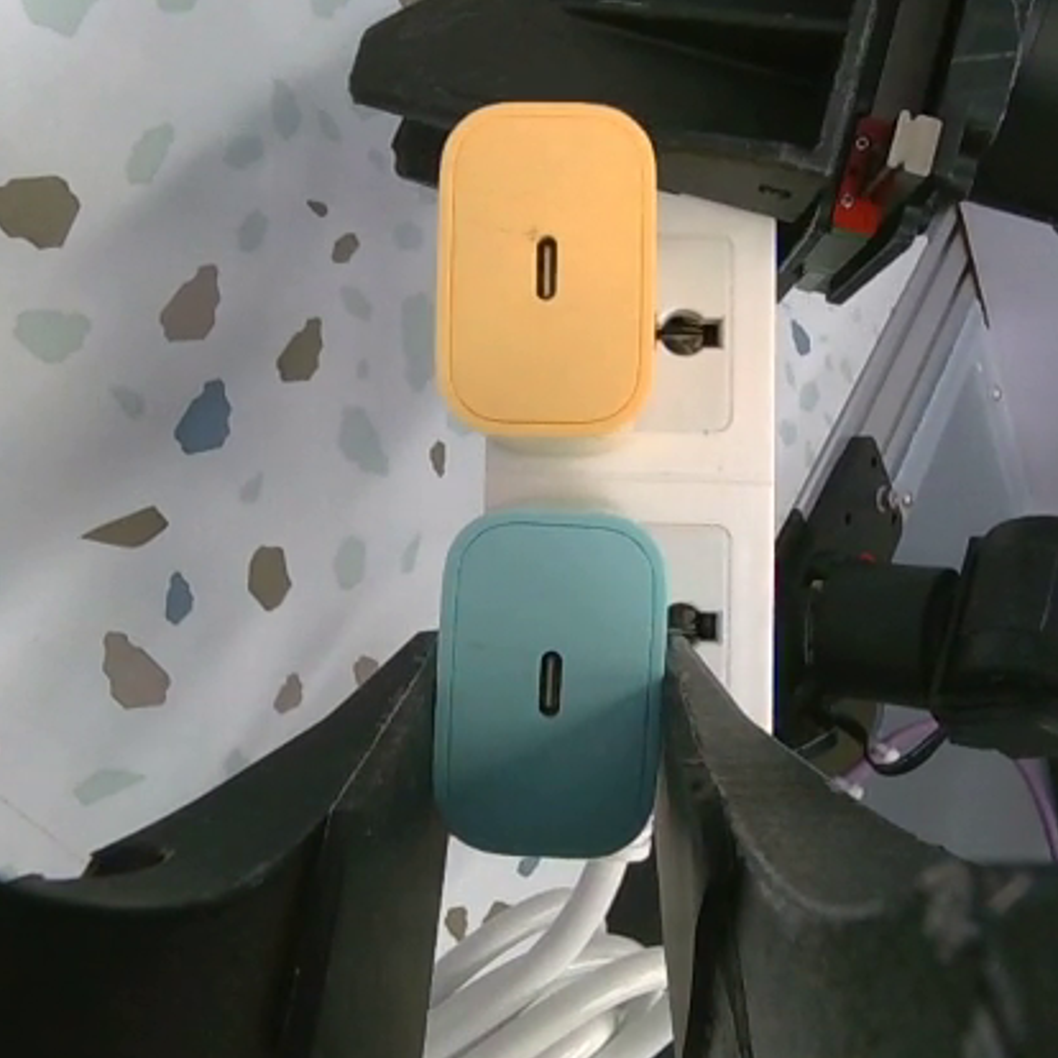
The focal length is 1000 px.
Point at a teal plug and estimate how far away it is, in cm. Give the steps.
Location: (553, 637)
Edges: (542, 853), (558, 511)
Span in pixels = √((558 − 542)² + (853 − 511)²) = 342 px
Actual span ≈ 4.2 cm
Depth = focal length × actual span ÷ span in pixels = 1000 × 4.2 ÷ 342 = 12.3 cm
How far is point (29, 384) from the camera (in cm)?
20.3
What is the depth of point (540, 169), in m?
0.124
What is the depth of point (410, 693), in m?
0.117
